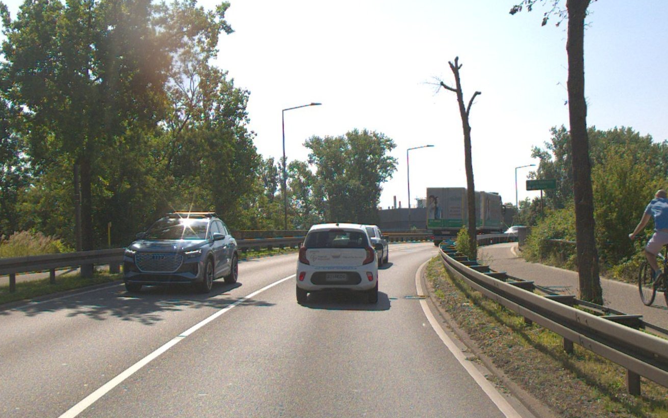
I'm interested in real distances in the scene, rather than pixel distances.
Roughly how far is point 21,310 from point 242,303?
3919 millimetres

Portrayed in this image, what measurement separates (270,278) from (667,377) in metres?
16.9

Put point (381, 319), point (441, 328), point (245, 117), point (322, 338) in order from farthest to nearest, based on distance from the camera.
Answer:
point (245, 117), point (381, 319), point (441, 328), point (322, 338)

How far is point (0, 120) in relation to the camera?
20.7 meters

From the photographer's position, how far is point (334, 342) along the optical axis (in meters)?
10.5

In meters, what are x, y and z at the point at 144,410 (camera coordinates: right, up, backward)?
(-1.54, -1.56, -6.62)

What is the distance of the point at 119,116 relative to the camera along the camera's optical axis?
72.1 feet

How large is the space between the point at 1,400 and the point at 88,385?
2.84 feet

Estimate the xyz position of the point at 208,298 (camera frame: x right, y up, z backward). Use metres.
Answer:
(-2.52, -1.71, -16.49)

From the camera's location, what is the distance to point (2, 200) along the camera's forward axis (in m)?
41.3

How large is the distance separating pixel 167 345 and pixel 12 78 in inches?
472

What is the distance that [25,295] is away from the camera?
15.4 metres

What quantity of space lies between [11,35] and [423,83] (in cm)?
1028

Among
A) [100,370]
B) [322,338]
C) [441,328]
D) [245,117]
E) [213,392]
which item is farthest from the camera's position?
[245,117]

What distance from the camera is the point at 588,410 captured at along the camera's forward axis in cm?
615

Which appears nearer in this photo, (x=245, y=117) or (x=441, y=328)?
(x=441, y=328)

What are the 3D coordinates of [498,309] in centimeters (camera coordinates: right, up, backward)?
(249, -145, -1246)

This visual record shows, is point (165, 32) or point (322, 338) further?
point (165, 32)

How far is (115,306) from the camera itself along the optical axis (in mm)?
14655

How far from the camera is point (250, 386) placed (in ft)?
25.2

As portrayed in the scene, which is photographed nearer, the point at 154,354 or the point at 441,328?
the point at 154,354

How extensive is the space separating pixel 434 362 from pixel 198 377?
2707 millimetres

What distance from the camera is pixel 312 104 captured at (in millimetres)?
52446
